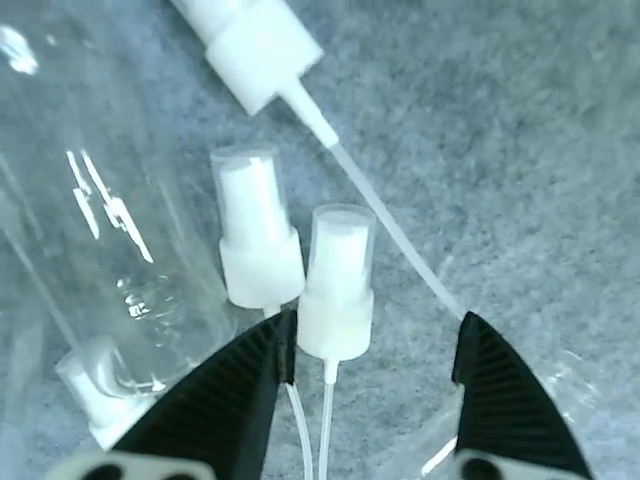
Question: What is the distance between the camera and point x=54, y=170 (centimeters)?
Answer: 13.2 cm, roughly.

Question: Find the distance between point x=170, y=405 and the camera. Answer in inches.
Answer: I'd estimate 3.2 in.

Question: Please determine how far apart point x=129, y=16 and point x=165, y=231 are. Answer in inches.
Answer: Estimated: 2.3 in.

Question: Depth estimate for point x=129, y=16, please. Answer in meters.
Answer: Close to 0.114 m.

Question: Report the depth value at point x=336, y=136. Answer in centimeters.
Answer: It's roughly 11.9 cm from the lens.

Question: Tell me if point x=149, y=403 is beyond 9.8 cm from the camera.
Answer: yep

